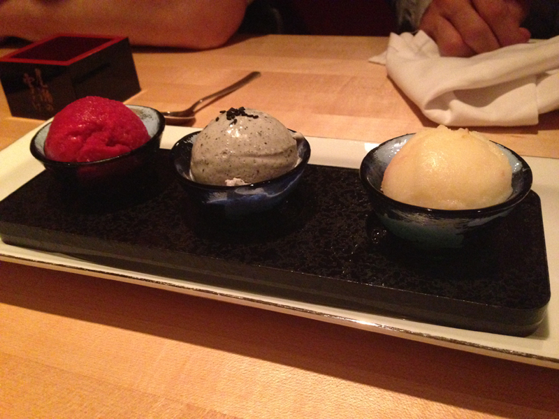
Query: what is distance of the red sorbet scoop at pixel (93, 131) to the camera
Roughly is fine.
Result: Looks like 15 inches.
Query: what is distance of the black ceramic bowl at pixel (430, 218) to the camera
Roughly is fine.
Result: Looks like 12 inches.
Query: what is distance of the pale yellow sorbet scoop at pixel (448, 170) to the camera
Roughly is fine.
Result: Looks like 12 inches.
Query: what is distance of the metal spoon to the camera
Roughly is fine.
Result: Looks like 22 inches.
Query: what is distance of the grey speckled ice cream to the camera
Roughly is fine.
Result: Looks like 14 inches.
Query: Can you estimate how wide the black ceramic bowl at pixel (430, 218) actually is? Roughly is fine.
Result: About 3 inches.
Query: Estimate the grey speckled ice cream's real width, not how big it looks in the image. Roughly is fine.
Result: roughly 2 inches
